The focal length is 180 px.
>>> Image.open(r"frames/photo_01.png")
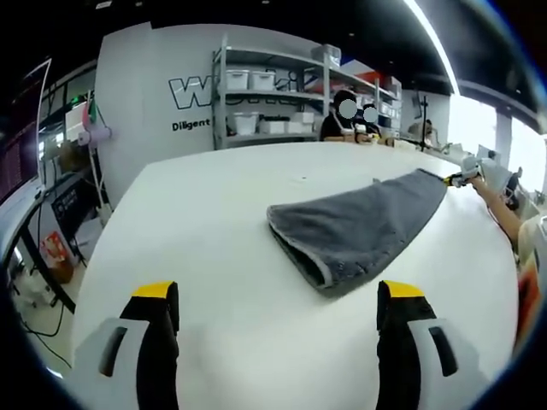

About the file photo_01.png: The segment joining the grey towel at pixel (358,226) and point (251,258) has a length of 15.5 cm.
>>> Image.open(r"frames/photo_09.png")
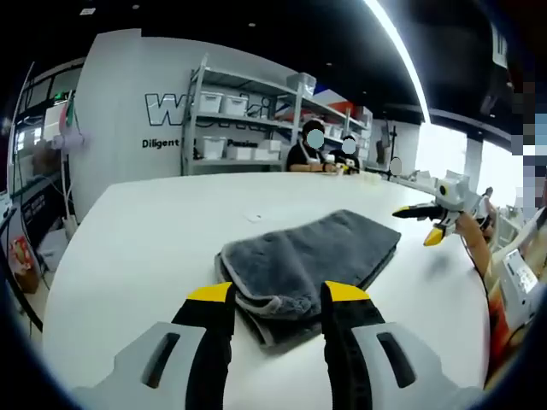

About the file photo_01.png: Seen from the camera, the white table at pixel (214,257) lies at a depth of 20.9 cm.
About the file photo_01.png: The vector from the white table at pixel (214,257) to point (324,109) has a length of 272.7 cm.
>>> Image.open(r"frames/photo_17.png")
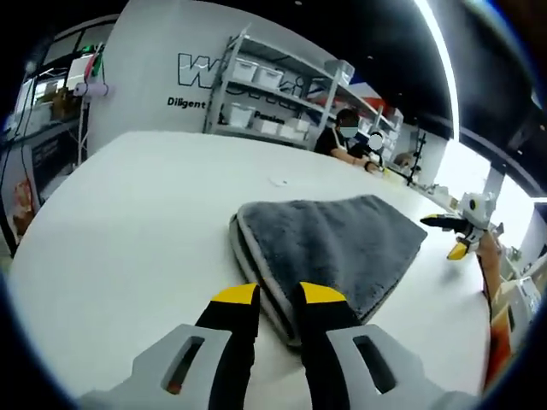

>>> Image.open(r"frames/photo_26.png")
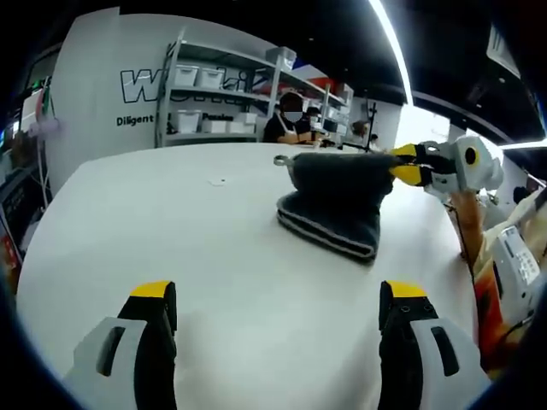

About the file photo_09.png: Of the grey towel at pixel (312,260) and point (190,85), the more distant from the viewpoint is point (190,85).
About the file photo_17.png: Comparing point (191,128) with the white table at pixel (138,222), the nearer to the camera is the white table at pixel (138,222).
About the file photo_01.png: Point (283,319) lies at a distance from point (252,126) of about 230.6 cm.
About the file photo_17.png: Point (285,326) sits 10.5 cm from the camera.
